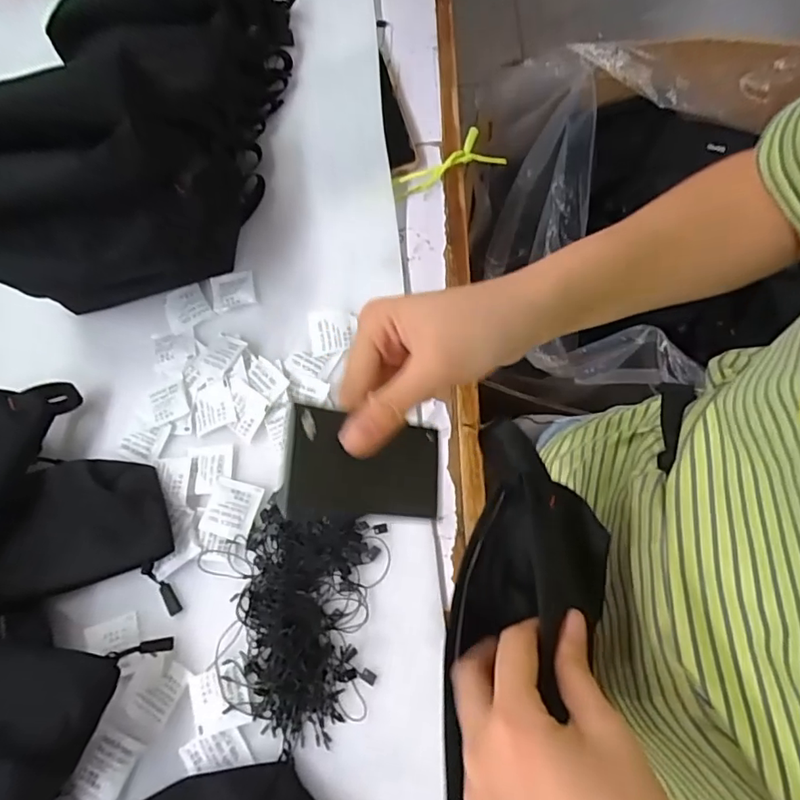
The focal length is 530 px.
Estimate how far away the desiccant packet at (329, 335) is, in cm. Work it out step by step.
Endpoints: (308, 329), (356, 329)
Actual size ≈ 4.1 cm
Size in pixels = 356 − 308 = 48 px
Distance = focal length × actual size / size in pixels = 530 × 4.1 / 48 = 45.3 cm
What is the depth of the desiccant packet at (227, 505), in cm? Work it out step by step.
Endpoints: (243, 482), (219, 538)
Actual size ≈ 4.7 cm
Size in pixels = √((243 − 219)² + (538 − 482)²) = 61 px
Distance = focal length × actual size / size in pixels = 530 × 4.7 / 61 = 40.8 cm
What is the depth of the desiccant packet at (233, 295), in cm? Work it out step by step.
Endpoints: (211, 296), (255, 288)
Actual size ≈ 4.1 cm
Size in pixels = √((255 − 211)² + (296 − 288)²) = 45 px
Distance = focal length × actual size / size in pixels = 530 × 4.1 / 45 = 48.3 cm
